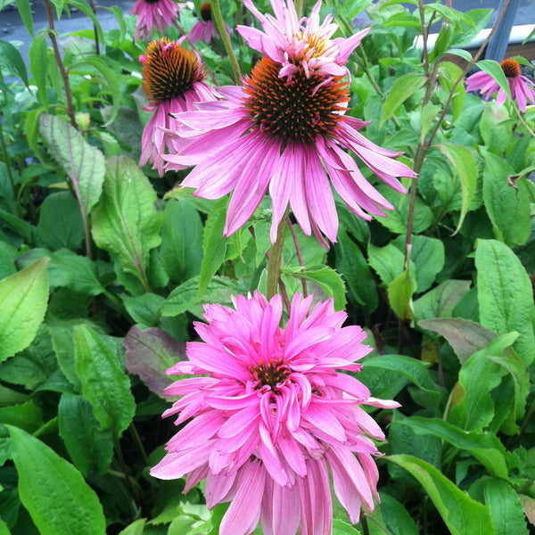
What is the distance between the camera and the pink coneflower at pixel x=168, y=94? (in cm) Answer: Around 41 cm
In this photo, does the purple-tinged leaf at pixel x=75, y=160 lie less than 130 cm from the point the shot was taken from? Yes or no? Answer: Yes
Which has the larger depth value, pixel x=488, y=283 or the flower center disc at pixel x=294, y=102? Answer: Pixel x=488, y=283
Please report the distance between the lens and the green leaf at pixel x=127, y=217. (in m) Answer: Around 0.50 m
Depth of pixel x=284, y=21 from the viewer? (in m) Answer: Around 0.30 m
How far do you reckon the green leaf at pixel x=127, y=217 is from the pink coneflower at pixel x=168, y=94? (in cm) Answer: Around 12 cm
